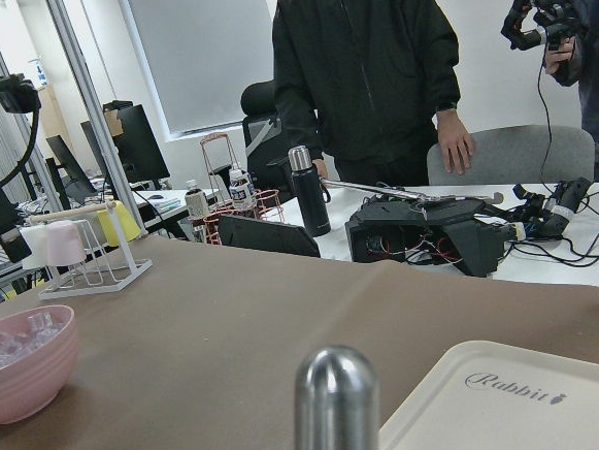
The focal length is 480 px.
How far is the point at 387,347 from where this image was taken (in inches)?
22.20

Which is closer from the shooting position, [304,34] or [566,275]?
[566,275]

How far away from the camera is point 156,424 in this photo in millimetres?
538

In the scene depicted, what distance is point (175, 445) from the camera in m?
0.496

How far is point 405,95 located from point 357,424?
5.007 feet

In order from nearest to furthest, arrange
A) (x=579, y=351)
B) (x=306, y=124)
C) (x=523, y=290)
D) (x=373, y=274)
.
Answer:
(x=579, y=351) < (x=523, y=290) < (x=373, y=274) < (x=306, y=124)

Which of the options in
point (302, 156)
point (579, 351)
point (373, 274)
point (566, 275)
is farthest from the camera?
point (302, 156)

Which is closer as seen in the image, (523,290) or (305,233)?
(523,290)

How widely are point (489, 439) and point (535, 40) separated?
103.8 cm

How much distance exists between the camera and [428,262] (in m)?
0.985

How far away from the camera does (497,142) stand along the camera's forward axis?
139.3 centimetres

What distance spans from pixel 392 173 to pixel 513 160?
39.8 centimetres

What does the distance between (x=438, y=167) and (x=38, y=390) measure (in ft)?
4.093

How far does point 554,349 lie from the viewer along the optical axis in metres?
0.487

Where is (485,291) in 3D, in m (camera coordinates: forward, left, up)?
(0.624, -0.241, -0.087)

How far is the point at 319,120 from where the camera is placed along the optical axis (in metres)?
1.674

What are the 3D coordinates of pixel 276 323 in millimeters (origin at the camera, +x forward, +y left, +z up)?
(686, 33, -142)

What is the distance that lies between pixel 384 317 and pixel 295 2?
1263 mm

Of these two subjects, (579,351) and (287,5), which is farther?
(287,5)

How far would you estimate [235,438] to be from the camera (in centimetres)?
48.5

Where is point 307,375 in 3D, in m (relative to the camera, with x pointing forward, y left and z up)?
(0.116, -0.002, -0.036)

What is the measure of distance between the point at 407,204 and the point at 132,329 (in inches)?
22.33

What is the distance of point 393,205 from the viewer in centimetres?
98.4
